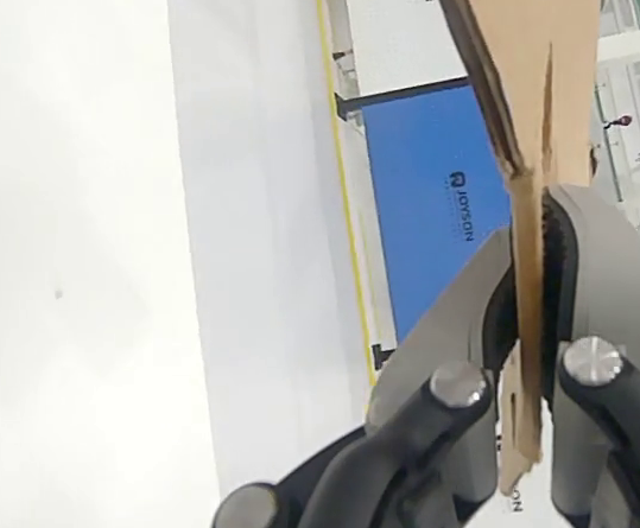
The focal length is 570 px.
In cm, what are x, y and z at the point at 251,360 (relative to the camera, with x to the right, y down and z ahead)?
(-23.6, 35.7, 234.1)

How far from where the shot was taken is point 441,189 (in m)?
3.35

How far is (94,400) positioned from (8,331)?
0.10 m

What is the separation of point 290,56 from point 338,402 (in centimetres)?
190.1

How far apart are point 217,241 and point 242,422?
65.6 cm

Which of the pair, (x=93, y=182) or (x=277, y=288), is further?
(x=277, y=288)

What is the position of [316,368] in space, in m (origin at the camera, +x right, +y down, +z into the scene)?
(0.004, 0.490, 2.862)

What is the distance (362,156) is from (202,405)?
3202mm

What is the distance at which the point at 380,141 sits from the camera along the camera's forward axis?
11.658 feet

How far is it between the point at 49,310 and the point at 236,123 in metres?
2.13

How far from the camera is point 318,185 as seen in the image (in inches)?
131.23

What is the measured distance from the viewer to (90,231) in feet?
1.95

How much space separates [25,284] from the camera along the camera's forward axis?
1.696 ft

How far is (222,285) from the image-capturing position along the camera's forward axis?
2255 mm

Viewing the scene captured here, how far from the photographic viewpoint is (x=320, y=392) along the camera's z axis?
2.83 metres

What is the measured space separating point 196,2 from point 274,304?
1254mm

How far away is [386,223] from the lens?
3.50 m

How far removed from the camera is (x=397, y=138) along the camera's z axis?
350.1 cm

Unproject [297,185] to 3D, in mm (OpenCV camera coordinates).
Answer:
(-95, -404, 3048)

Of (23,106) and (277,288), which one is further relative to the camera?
(277,288)
